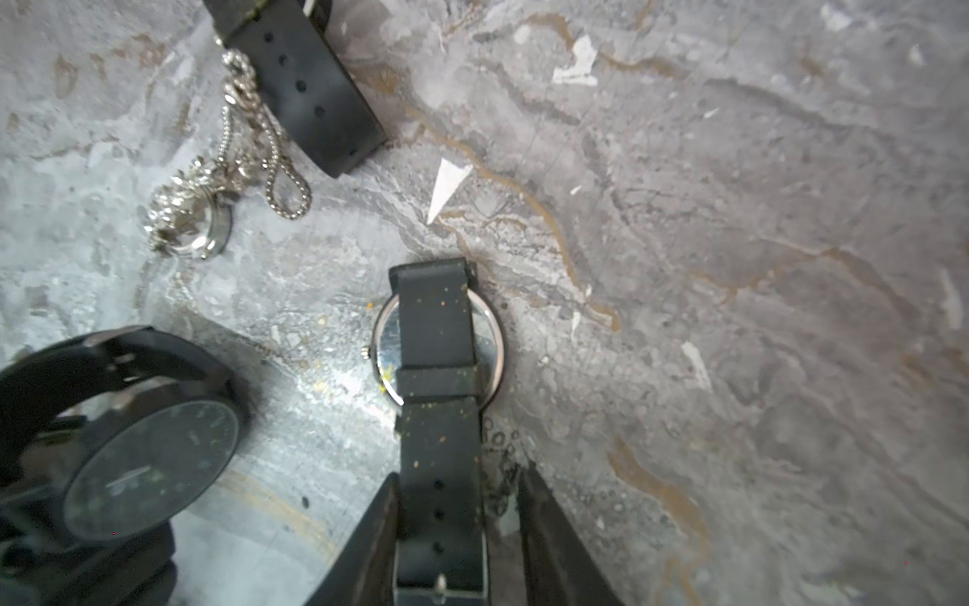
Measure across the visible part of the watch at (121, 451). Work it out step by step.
True size ≈ 5.9 cm
Edges: (100, 332), (136, 533)
Apparent size = √((136 − 100)² + (533 − 332)²) = 204 px
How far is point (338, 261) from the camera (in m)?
0.114
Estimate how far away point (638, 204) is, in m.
0.095
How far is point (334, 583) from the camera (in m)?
0.060
